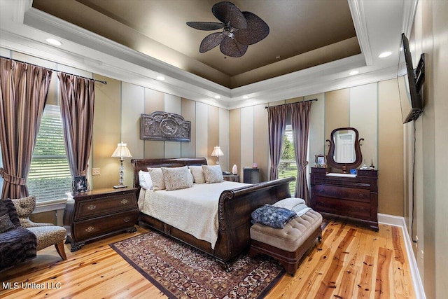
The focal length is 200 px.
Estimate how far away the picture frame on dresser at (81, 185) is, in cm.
309.0
